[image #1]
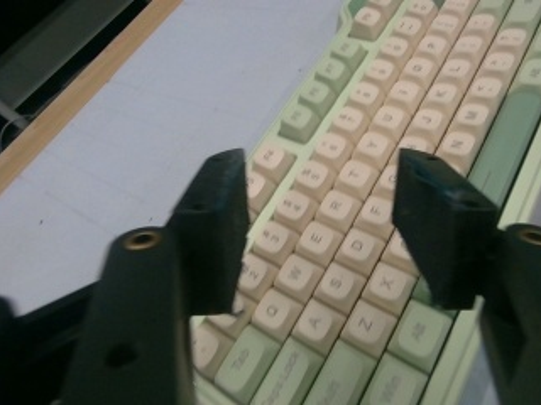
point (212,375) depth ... 6.1in
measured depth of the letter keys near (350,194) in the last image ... 6.9in
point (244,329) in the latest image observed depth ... 6.3in
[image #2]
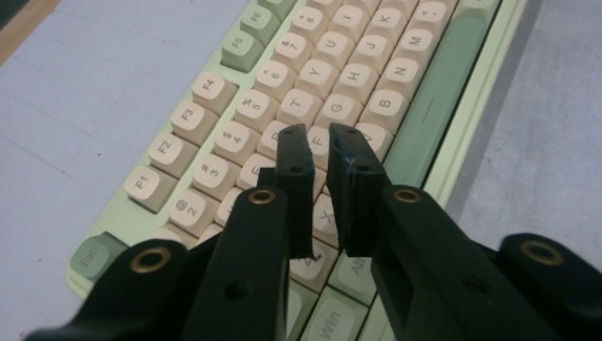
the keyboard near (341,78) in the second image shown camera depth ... 5.8in
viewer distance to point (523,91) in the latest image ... 6.1in
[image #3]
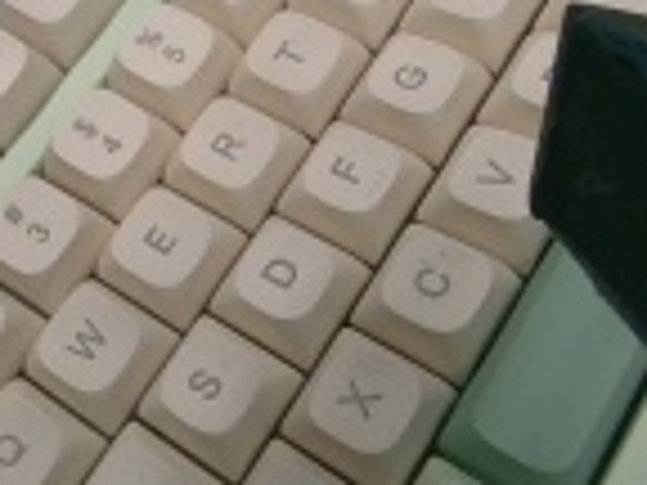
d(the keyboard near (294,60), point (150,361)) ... 2.1in
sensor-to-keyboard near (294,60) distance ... 6.2in
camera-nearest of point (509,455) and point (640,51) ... point (640,51)
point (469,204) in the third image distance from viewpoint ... 5.7in
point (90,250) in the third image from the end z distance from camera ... 10.4in
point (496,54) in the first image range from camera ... 7.2in
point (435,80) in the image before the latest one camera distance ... 5.4in
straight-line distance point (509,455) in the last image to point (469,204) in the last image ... 1.4in
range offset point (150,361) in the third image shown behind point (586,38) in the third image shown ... 1.8in
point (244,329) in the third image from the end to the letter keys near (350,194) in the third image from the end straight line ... 3.1in
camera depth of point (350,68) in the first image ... 8.4in
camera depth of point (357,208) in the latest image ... 5.8in
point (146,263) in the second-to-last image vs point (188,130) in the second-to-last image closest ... point (146,263) in the second-to-last image
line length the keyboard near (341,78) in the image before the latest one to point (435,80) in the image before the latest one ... 1.6in
